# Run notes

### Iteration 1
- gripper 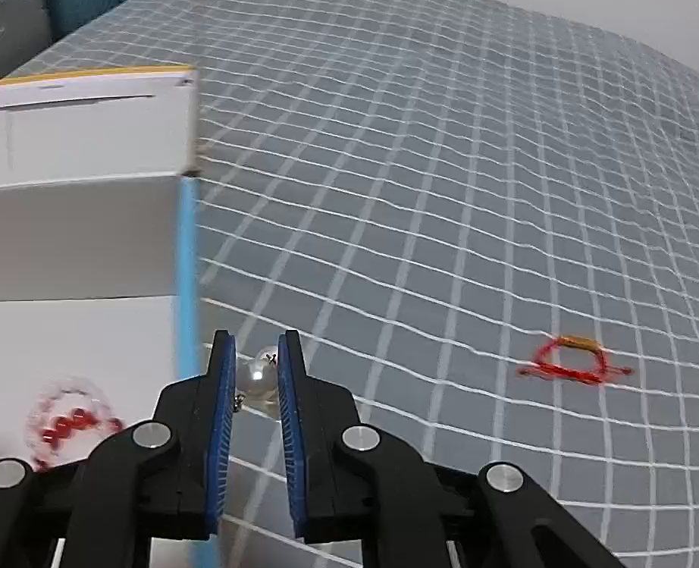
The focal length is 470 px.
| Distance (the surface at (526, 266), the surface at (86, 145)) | 471 mm. |

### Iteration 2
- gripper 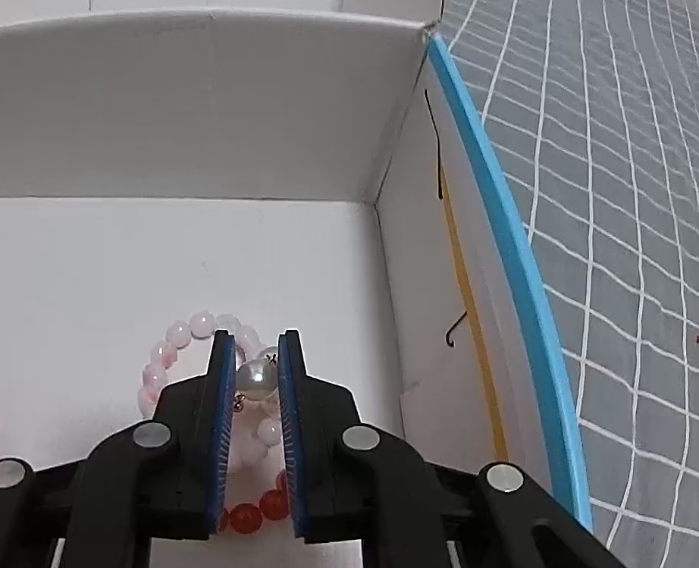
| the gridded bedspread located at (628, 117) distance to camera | 406 mm. |

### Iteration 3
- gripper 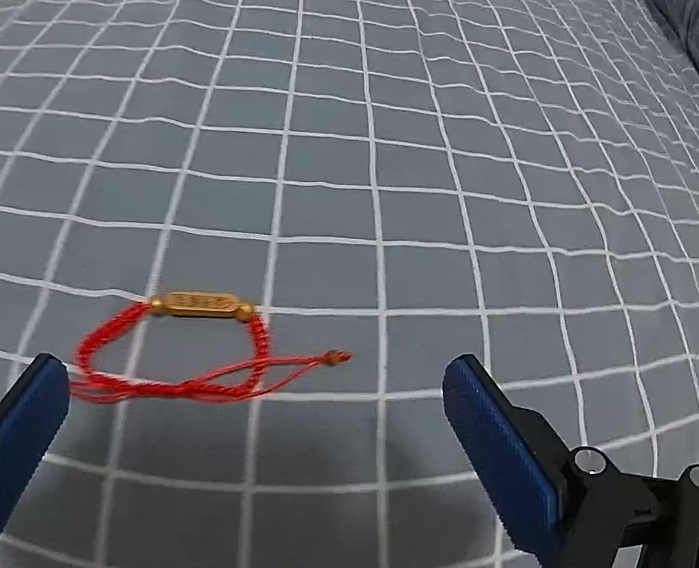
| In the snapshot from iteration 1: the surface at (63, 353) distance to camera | 293 mm. |

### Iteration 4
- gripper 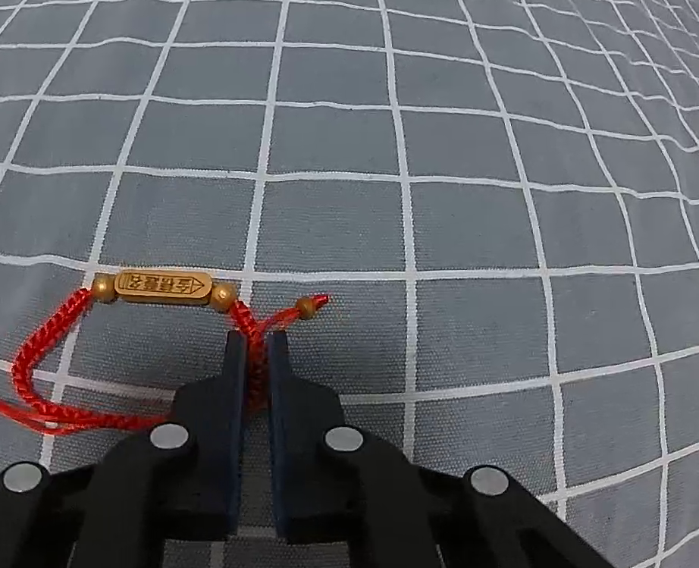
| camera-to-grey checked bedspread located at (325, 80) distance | 175 mm. |
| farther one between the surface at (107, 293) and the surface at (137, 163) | The surface at (137, 163). |
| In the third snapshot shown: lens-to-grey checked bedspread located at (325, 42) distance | 304 mm. |
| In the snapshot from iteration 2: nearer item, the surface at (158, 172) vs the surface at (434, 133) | The surface at (434, 133). |

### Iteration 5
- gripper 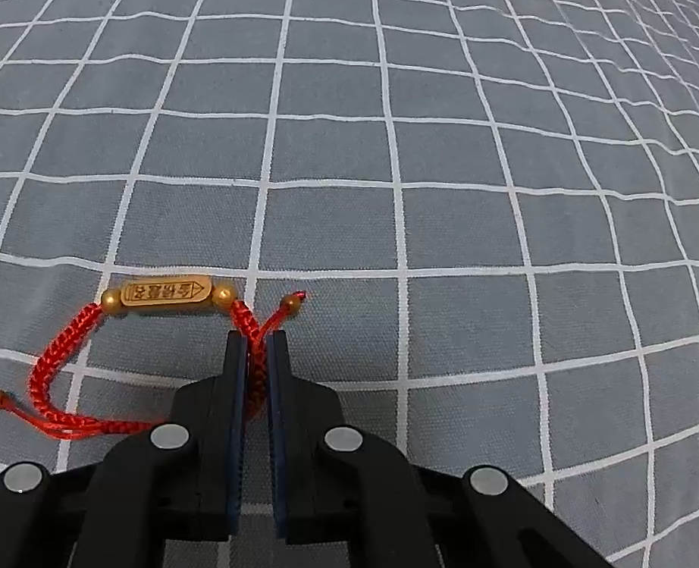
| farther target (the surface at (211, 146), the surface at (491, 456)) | The surface at (211, 146). |
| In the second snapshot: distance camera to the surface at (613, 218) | 312 mm. |
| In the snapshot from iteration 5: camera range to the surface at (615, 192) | 190 mm. |
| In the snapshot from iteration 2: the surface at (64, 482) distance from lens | 65 mm. |
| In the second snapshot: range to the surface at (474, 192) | 146 mm. |
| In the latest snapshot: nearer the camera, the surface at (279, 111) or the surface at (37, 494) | The surface at (37, 494). |
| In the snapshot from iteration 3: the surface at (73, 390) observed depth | 150 mm. |
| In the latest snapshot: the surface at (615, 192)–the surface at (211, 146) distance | 180 mm. |
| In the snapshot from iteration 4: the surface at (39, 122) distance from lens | 144 mm. |
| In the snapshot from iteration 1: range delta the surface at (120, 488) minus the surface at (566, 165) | -519 mm. |
